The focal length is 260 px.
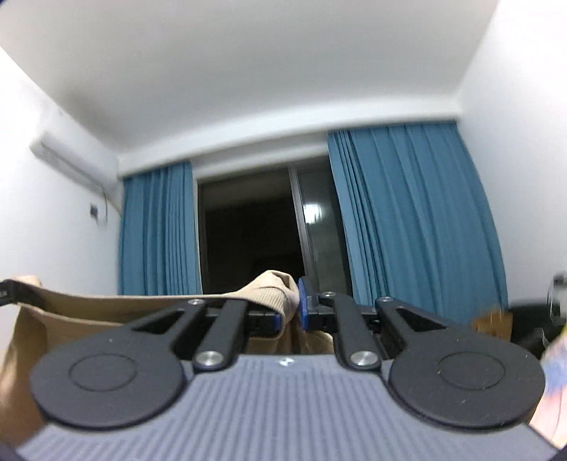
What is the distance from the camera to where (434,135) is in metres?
1.866

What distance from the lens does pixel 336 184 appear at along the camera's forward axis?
6.200ft

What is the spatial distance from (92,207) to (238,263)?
1415 millimetres

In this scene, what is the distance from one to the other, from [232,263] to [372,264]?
3.569 ft

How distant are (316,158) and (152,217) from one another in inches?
59.13

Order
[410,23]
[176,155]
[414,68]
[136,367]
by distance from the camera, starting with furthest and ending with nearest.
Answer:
[176,155] > [414,68] > [410,23] > [136,367]

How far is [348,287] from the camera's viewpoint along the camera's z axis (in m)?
1.799

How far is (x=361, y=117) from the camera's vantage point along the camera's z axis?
75.88 inches

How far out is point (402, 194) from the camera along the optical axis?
5.806ft

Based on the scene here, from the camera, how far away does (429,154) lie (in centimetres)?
181.9

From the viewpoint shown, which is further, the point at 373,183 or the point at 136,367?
the point at 373,183

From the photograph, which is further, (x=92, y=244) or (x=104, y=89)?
(x=92, y=244)

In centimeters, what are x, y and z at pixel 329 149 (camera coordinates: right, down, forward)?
(31.3, -56.1, 200.4)

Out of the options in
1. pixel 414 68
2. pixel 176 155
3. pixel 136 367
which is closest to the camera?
pixel 136 367

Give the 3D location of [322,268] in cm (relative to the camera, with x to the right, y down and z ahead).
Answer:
(24.2, 34.1, 187.4)

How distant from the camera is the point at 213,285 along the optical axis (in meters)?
2.072

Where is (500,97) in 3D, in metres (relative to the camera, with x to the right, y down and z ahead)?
(1.480, -0.864, 1.246)

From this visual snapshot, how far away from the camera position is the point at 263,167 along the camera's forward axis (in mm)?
2196

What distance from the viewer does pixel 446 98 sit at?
187.6cm

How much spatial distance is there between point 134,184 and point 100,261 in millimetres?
805

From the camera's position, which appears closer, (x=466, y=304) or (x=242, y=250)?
(x=466, y=304)

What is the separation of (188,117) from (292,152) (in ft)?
3.053

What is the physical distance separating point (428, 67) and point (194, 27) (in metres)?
1.736
